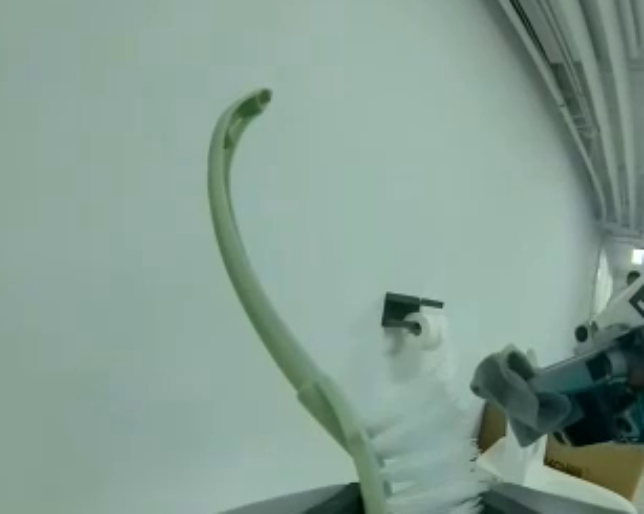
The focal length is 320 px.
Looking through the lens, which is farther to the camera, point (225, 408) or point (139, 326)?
point (225, 408)

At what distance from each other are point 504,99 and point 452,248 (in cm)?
85.4

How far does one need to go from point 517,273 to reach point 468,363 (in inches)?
24.84

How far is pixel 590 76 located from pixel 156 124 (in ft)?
6.631

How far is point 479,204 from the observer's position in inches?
47.02

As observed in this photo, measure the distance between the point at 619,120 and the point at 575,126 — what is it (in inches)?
13.01

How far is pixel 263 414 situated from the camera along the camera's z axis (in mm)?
662

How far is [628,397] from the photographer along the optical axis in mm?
178

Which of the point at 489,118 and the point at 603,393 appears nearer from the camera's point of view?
the point at 603,393

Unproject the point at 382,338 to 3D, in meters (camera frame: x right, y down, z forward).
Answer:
(0.170, 0.234, 0.883)

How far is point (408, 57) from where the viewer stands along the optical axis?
2.981 ft

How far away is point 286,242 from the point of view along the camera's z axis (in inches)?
27.69

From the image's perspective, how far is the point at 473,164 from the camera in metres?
1.158

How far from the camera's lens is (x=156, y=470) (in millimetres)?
521

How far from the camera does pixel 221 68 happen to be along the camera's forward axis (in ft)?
1.977

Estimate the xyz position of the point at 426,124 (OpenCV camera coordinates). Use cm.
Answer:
(31.3, -43.4, 97.5)

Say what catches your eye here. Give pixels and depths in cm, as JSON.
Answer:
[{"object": "toilet brush", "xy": [431, 487], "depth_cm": 7.6}]

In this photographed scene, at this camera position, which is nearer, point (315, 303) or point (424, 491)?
point (424, 491)
